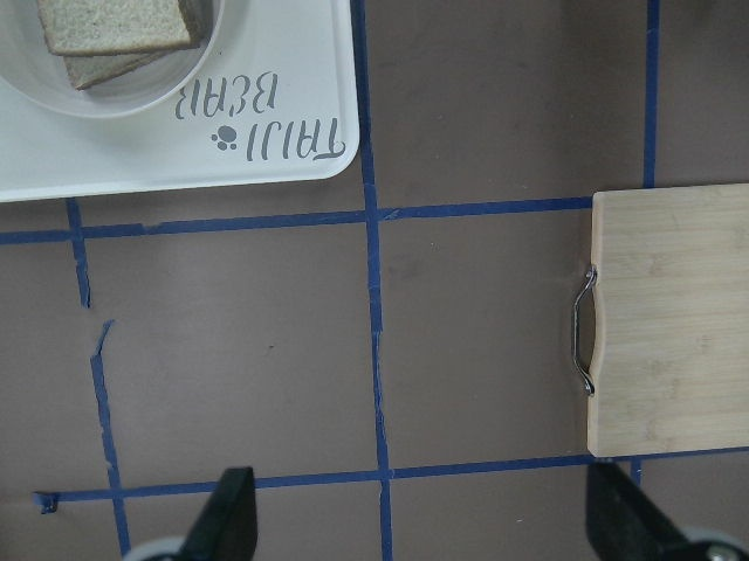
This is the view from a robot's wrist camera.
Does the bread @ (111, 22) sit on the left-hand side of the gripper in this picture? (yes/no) yes
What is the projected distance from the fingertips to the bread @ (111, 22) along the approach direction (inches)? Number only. 10.0
